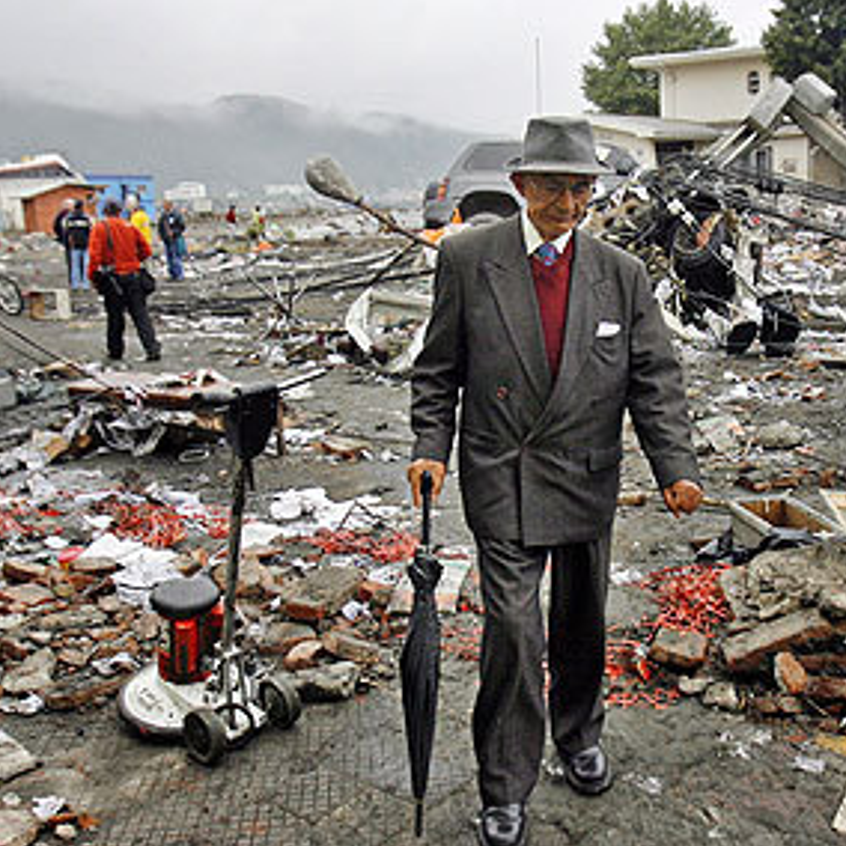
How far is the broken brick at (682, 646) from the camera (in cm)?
351.2
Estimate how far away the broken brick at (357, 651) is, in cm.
365.4
